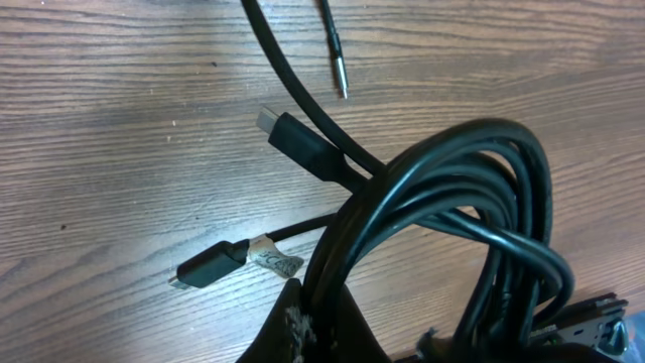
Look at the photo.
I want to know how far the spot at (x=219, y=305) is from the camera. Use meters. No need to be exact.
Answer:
about 0.27 meters
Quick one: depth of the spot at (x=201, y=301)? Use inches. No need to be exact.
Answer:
about 10 inches
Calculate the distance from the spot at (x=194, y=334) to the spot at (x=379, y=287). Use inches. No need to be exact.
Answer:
about 7 inches
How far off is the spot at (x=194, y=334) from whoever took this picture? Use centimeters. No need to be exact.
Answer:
about 27 centimeters
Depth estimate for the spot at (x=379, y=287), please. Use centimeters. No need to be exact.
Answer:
about 31 centimeters
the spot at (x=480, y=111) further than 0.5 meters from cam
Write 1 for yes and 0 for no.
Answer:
0
